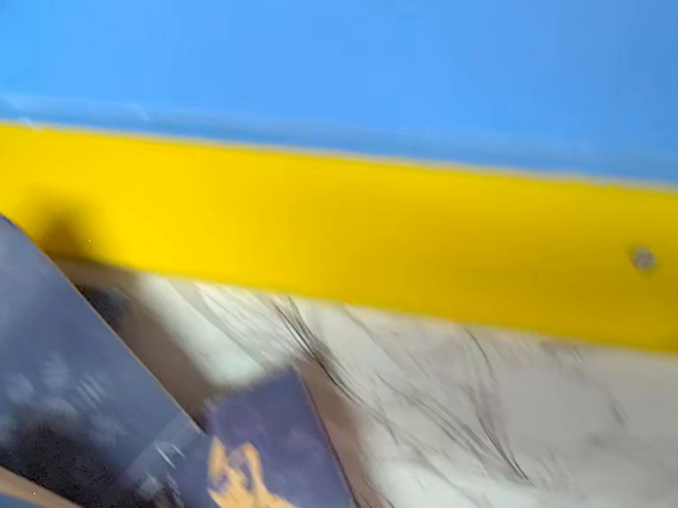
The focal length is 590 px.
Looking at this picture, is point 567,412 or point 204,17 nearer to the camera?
point 204,17

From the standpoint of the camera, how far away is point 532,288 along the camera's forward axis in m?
0.28

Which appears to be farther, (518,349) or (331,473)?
(518,349)

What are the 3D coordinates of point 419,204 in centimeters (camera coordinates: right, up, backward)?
(3.6, 2.2, -29.4)

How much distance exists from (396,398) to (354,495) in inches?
1.72

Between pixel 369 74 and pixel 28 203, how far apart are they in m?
0.23

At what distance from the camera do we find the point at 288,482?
23.6cm

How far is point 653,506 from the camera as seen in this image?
0.831 feet

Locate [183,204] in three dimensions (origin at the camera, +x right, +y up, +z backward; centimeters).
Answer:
(-8.2, 2.4, -29.9)

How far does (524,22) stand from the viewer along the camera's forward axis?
6.34 inches

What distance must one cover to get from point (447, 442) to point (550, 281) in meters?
0.08

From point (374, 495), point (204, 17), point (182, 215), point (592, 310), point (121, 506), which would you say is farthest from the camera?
point (182, 215)

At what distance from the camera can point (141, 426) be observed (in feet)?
0.78

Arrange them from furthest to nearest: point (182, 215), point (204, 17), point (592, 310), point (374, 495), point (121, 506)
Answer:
1. point (182, 215)
2. point (592, 310)
3. point (374, 495)
4. point (121, 506)
5. point (204, 17)

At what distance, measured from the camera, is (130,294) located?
0.29 metres

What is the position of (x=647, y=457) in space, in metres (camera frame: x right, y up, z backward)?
(0.122, -0.078, -0.260)

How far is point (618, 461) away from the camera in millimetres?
260

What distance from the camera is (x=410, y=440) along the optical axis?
0.862 feet

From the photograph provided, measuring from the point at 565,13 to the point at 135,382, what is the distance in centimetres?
19.5

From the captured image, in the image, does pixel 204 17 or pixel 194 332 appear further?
pixel 194 332

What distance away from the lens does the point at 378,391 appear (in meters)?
0.27

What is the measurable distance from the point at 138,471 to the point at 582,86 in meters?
0.20

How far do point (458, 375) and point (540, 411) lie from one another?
35 millimetres
